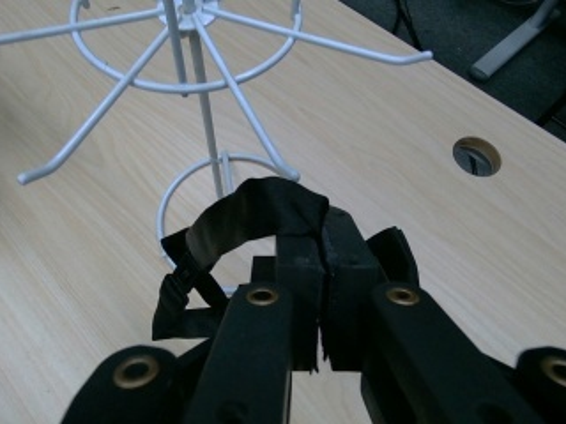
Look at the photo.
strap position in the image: (255, 216)
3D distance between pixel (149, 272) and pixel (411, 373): 29.7 cm.
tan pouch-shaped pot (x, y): Tan pouch-shaped pot not found.
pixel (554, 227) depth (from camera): 36.2 cm.
